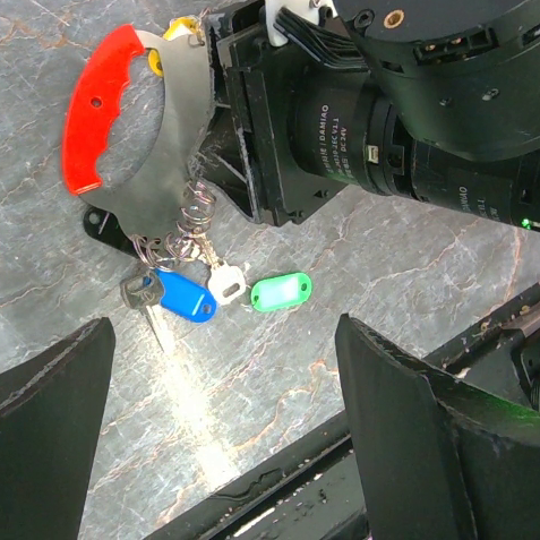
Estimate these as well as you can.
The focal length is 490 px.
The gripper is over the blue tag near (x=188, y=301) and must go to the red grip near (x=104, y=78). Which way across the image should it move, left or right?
Left.

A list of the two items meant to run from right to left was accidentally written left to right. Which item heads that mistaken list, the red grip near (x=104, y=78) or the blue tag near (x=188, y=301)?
The red grip.

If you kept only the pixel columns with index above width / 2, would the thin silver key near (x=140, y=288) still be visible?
No.

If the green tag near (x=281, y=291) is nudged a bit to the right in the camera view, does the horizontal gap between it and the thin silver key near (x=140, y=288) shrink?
No.

